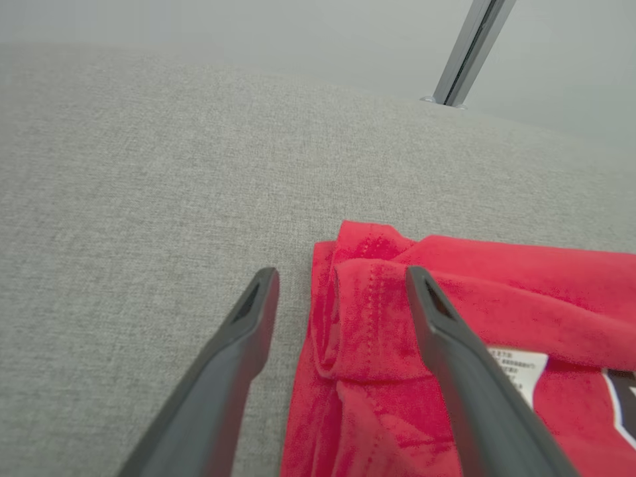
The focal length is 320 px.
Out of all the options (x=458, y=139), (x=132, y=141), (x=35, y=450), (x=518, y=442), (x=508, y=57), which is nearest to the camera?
(x=518, y=442)

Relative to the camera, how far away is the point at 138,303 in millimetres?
135

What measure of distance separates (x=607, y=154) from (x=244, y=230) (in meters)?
0.389

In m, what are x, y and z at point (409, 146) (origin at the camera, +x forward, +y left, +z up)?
(0.244, -0.070, 0.071)

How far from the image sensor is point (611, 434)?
11.6 centimetres

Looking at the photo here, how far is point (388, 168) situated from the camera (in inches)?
8.58

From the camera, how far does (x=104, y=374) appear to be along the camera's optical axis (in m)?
0.117

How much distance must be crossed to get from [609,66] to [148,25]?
83.6 centimetres

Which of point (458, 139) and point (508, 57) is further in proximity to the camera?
point (508, 57)

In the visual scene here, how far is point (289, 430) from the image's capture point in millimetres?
107

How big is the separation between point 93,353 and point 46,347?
0.054 feet

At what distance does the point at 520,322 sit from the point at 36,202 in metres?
0.220

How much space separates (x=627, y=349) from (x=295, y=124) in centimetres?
23.2

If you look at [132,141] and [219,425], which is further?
[132,141]

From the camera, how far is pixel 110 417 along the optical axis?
10.9 cm

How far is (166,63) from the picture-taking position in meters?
0.286

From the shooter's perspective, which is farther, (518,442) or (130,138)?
(130,138)

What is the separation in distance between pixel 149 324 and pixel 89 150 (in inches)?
4.76

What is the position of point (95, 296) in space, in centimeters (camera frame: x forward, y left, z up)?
(13.5, 8.8, -2.3)

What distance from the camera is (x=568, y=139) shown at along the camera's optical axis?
0.323 metres

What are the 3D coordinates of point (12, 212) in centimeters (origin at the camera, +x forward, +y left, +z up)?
(15.8, 14.0, 1.2)

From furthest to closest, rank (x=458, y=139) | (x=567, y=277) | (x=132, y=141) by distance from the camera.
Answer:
(x=458, y=139), (x=132, y=141), (x=567, y=277)

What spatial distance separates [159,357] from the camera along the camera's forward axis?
12.2cm
